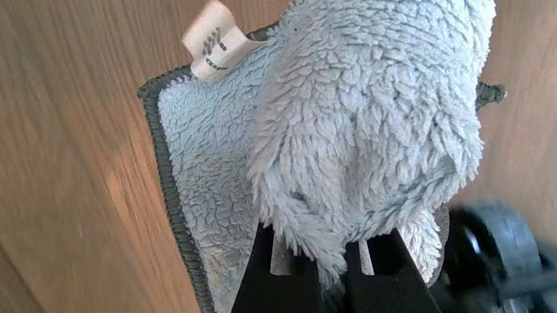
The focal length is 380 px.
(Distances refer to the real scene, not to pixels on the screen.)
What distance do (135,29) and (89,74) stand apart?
63 millimetres

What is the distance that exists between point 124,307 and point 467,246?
46.7 centimetres

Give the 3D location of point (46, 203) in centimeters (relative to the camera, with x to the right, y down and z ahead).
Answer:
(-25.8, 5.3, 42.5)

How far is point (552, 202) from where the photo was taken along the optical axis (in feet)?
1.959

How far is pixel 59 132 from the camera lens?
15.42 inches

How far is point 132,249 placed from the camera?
48.1 centimetres

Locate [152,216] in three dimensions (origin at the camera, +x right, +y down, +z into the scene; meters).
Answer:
(-0.153, 0.073, 0.464)

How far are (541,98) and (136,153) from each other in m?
0.506

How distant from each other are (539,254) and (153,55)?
0.491 meters

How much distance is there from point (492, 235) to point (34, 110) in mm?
520

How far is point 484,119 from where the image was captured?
1.608 ft

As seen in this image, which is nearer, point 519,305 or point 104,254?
point 519,305

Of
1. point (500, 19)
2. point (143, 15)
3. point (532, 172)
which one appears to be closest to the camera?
point (143, 15)

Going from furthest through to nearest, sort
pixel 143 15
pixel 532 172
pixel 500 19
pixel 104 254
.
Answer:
pixel 532 172 > pixel 104 254 > pixel 500 19 > pixel 143 15

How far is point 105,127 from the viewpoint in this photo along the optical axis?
0.400 metres

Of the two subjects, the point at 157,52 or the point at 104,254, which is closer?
the point at 157,52

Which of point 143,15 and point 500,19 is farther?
point 500,19

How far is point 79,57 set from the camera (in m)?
0.362

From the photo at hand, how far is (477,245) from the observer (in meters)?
0.465

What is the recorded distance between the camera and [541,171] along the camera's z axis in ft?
1.835

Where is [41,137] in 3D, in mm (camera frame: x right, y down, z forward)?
(-239, -19, 390)

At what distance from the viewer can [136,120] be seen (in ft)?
1.322

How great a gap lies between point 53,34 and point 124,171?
15.1 cm
